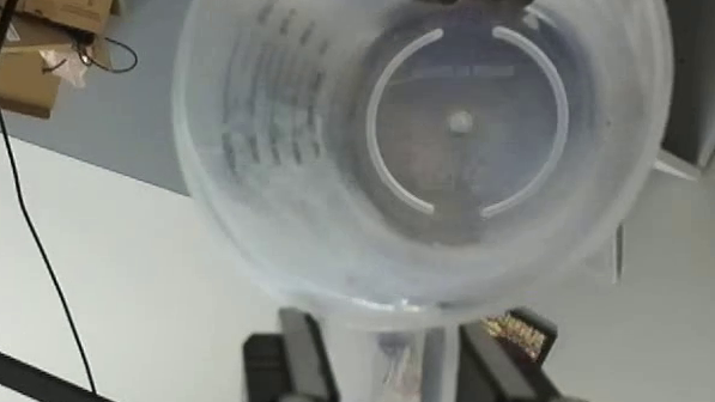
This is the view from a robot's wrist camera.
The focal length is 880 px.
### Check which of the point at column 90, row 290 and the point at column 36, row 389 is farther from the camera.
The point at column 90, row 290

### How far from the point at column 90, row 290 is the point at column 640, row 361? Roughly is fine.
Approx. 167 centimeters

### Say the depth of the point at column 640, row 361. Roughly is fine.
Approx. 281 centimeters

### Is the camera more than 500 centimeters away from the point at column 697, row 387? (yes/no)
No

### depth of the point at column 131, row 154
Roughly is fine.
Approx. 231 centimeters

### How far is the point at column 161, row 334 from me, looking through this camera? Roughly is fine.
Approx. 261 centimeters

